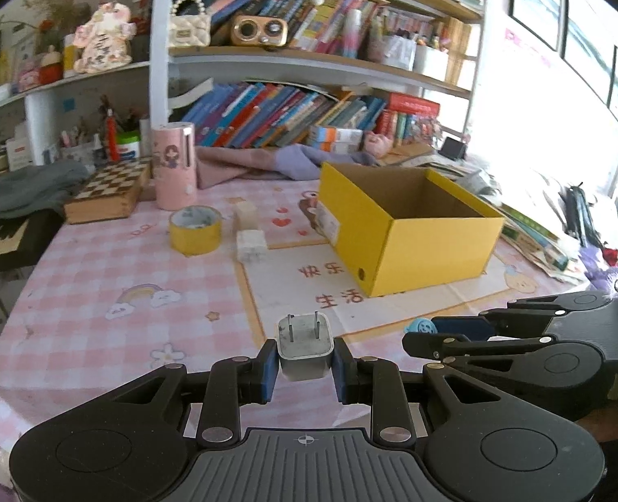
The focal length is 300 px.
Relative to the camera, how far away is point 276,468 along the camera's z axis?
0.05 metres

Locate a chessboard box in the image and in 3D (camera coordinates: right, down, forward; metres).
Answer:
(109, 191), at (-0.399, -0.127, 0.509)

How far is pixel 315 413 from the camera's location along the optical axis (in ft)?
0.92

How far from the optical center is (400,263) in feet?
1.25

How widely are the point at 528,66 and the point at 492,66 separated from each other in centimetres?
32.8

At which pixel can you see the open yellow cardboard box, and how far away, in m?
[408,236], 0.359 m

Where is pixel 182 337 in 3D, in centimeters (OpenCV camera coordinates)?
(-14.2, 9.6, 31.0)

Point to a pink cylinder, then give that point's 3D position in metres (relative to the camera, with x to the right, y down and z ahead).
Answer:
[173, 173], at (-0.253, -0.150, 0.520)

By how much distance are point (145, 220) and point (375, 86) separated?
94.4cm

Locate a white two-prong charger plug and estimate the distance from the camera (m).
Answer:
(304,348), 0.133 m

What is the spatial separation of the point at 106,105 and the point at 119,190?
46.2 cm

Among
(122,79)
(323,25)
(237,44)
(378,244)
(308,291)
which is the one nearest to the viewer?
(378,244)

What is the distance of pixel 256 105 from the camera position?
0.78m

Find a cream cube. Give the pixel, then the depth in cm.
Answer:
(247, 214), 47.4 cm

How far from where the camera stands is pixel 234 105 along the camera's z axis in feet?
2.48

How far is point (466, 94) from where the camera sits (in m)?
0.84

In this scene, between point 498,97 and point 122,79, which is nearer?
point 122,79

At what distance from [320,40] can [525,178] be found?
1.23 m

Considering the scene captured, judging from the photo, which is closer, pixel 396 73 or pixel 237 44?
pixel 237 44

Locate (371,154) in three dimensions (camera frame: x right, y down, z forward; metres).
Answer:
(0.181, -0.283, 0.847)

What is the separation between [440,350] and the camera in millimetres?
171

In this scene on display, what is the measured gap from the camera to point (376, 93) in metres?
0.94

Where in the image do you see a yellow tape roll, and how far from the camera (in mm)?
(195,231), 428 mm
